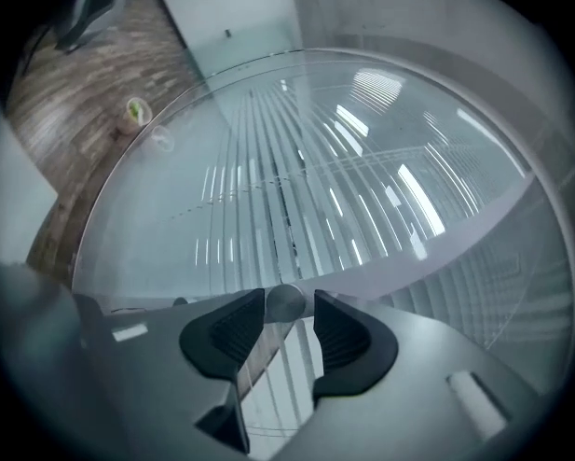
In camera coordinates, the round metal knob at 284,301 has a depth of 9.9 centimeters.
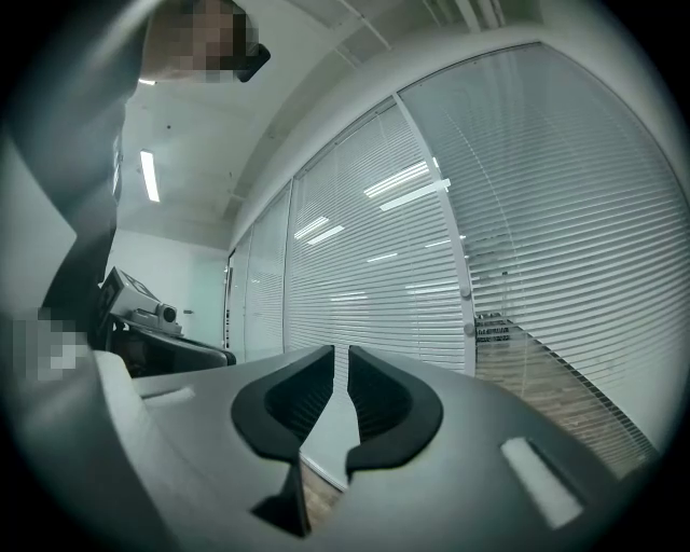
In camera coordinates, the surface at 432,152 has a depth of 47.4 centimeters.
